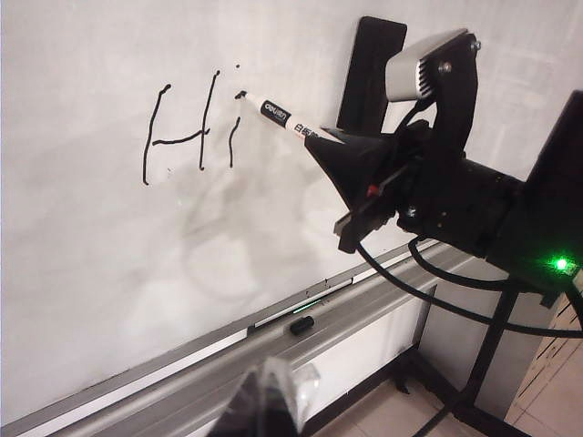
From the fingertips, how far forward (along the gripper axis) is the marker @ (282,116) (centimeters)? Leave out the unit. 27.2
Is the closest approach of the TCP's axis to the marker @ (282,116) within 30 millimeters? Yes.
